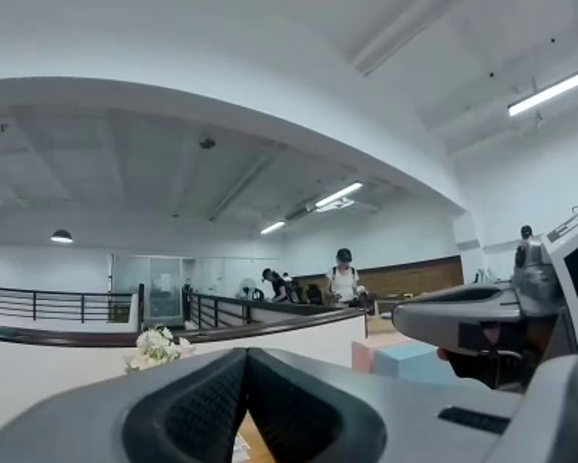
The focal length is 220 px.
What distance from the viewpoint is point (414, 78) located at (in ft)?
7.839

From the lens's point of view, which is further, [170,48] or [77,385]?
[170,48]

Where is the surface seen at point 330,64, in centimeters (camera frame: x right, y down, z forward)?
(48.5, -167.2, 193.0)

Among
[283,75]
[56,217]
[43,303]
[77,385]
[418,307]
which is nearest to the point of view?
[418,307]

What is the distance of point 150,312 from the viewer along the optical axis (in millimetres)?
4597

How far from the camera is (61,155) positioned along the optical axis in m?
2.305

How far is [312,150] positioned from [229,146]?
2217mm

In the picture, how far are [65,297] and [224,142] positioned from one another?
508.0 centimetres

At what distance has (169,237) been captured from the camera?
5114mm

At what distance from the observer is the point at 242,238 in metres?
6.077

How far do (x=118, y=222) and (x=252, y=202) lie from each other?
3.507 meters

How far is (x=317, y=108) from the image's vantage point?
1521 mm

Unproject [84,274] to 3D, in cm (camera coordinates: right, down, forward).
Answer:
(-479.4, 102.1, 367.9)

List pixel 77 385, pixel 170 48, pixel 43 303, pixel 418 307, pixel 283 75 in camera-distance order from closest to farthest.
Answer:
pixel 418 307 < pixel 77 385 < pixel 170 48 < pixel 283 75 < pixel 43 303

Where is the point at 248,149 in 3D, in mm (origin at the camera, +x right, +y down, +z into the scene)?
(-644, -1395, 3502)

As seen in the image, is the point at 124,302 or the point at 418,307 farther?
the point at 124,302

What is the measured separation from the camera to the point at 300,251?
6.336m

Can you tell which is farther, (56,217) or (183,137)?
(56,217)

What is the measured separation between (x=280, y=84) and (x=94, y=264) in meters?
5.542

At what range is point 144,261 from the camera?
4806mm

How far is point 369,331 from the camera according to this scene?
70.61 inches

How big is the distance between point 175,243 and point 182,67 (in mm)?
5024

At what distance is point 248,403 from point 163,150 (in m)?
3.866
